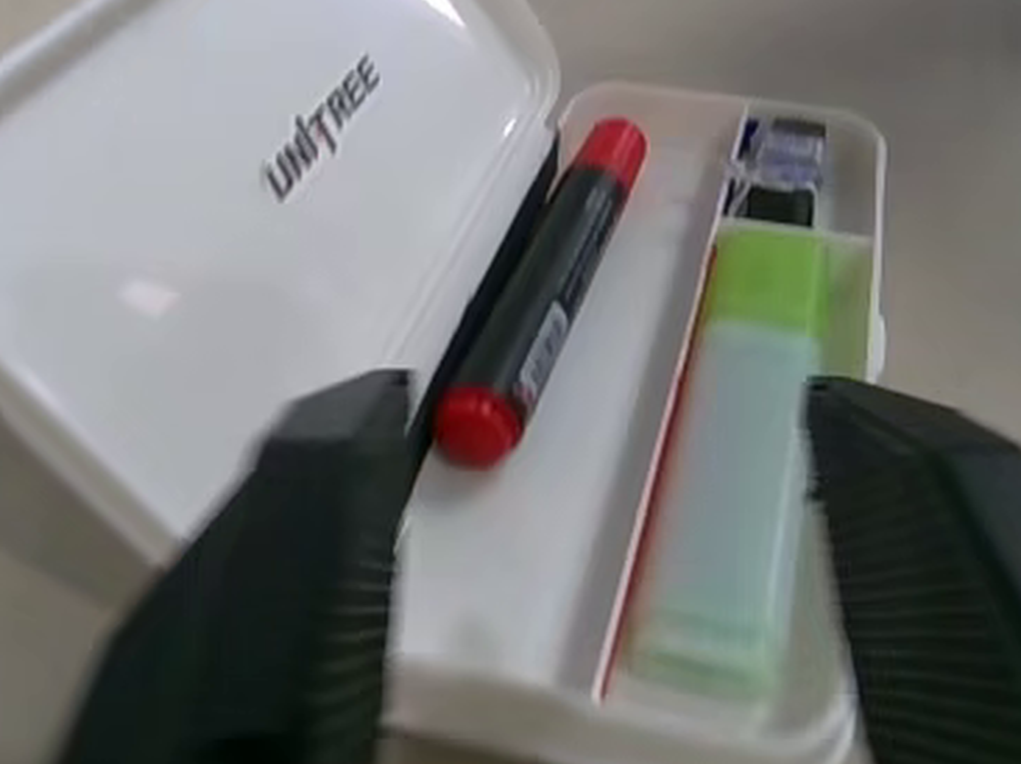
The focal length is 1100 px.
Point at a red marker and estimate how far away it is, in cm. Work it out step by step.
Position in the image: (545, 291)
Edge pixels: (508, 276), (579, 309)
Apparent size = √((579 - 508)² + (309 - 276)²) = 78 px
True size ≈ 1.7 cm
Depth = focal length × true size / apparent size = 1100 × 1.7 / 78 = 24.0 cm
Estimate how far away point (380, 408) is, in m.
0.095
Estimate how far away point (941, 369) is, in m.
0.240
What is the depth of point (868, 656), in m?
0.086
